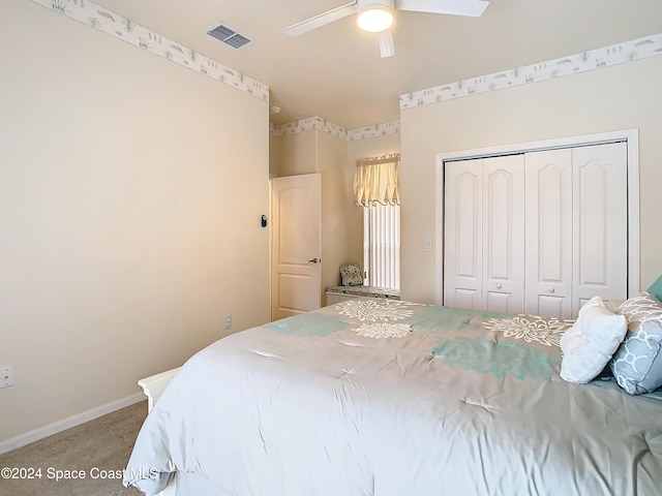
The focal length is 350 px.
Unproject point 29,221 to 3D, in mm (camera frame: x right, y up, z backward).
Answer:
(-1715, 150, -1988)

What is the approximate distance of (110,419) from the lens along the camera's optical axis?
2250 mm

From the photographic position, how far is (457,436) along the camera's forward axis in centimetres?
88

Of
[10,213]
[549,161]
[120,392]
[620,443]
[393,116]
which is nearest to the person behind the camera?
[620,443]

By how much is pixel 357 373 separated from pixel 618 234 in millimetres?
2651

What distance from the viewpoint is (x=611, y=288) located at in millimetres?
2725

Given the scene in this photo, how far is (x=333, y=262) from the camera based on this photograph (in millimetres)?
4520

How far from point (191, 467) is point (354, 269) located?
3.51m

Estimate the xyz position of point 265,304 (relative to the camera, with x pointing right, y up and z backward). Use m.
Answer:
(-0.68, -0.58, -3.60)

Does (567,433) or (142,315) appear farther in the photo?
(142,315)

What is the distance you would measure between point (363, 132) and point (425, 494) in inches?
174

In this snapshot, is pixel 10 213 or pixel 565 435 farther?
pixel 10 213

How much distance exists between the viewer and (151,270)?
2576 mm

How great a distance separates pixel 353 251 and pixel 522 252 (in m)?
2.23

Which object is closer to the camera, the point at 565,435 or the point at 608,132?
the point at 565,435

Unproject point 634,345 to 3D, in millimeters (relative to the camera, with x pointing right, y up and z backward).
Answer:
(904, -291, -1040)

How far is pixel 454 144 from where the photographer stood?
11.0 ft

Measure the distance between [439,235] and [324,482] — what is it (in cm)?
279

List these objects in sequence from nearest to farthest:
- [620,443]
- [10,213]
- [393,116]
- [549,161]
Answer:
[620,443]
[10,213]
[549,161]
[393,116]

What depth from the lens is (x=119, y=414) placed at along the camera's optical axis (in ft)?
7.57

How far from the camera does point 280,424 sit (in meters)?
1.09

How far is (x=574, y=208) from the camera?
9.34ft

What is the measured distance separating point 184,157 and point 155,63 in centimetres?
69
